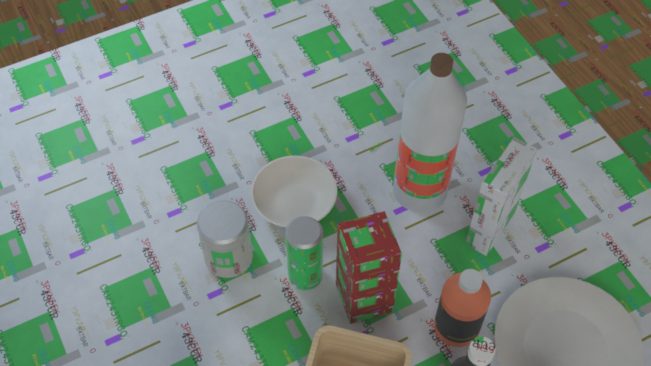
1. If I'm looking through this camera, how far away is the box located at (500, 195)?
1.22 m.
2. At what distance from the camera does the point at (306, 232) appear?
1.23 m.
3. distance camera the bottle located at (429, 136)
1.24 m.
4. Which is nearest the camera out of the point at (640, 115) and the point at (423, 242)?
The point at (423, 242).
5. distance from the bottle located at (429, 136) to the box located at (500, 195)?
0.13 m.
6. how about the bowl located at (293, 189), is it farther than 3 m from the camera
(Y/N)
N.
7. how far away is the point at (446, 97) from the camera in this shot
1.19 m.
